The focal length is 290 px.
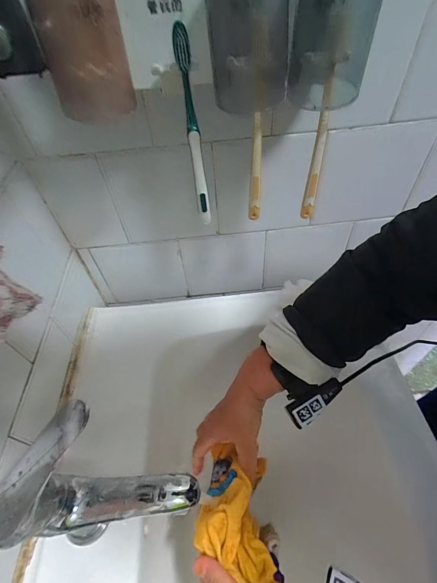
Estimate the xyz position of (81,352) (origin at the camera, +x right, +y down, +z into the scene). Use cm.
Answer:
(-22.2, 9.9, 47.5)

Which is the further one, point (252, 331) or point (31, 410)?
point (252, 331)

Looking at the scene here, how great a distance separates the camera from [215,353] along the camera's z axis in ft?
1.623

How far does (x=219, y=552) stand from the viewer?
30.0cm

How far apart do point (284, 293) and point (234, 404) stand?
24.7cm

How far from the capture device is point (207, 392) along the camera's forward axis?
19.44 inches

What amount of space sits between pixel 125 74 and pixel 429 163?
1.449ft

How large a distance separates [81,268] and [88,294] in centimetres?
5.5

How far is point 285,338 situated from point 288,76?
0.251 metres

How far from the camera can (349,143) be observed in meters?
0.406

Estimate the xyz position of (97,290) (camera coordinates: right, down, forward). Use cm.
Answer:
(-24.0, -0.1, 58.4)

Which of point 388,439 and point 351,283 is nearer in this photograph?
point 351,283

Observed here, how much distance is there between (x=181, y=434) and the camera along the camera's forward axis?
0.474 metres

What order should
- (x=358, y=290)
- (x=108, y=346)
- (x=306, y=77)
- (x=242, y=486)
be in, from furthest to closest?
(x=108, y=346)
(x=242, y=486)
(x=358, y=290)
(x=306, y=77)

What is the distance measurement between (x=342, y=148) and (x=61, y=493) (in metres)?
0.512

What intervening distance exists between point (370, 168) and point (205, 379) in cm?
42.6

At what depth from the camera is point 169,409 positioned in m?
0.482

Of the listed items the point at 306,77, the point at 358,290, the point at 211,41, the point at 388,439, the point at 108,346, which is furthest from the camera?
the point at 108,346

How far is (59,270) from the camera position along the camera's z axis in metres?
0.458

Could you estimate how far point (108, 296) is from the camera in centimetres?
60.7

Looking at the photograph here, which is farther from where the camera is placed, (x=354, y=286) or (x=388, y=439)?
(x=388, y=439)

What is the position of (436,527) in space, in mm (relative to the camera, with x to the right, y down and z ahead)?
(264, 286, 355)

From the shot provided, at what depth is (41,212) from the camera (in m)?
0.431
